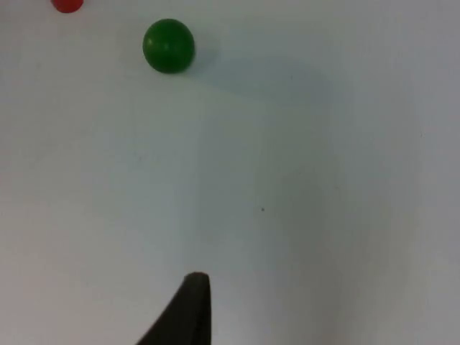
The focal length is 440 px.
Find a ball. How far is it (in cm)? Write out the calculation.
Pixel: (168, 46)
Edge pixels: (168, 19), (168, 72)
Apparent size = 72 − 19 = 53 px
Real size ≈ 4.2 cm
Depth = focal length × real size / apparent size = 440 × 4.2 / 53 = 34.9 cm
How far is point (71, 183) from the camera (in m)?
0.363
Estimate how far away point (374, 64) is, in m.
0.379
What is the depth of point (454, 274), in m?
0.334
